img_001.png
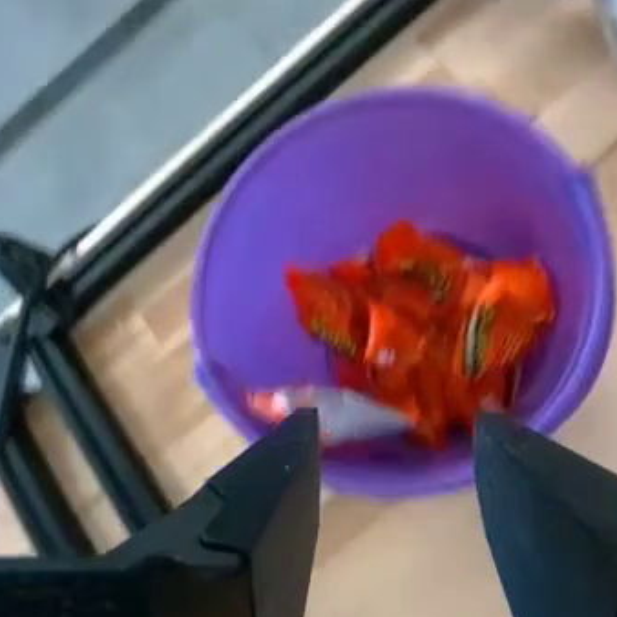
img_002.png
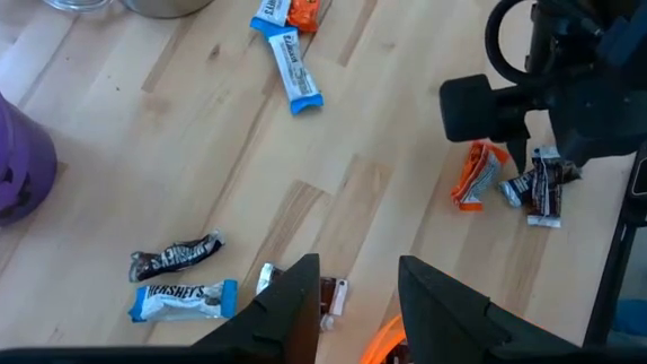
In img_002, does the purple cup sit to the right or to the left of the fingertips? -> Left.
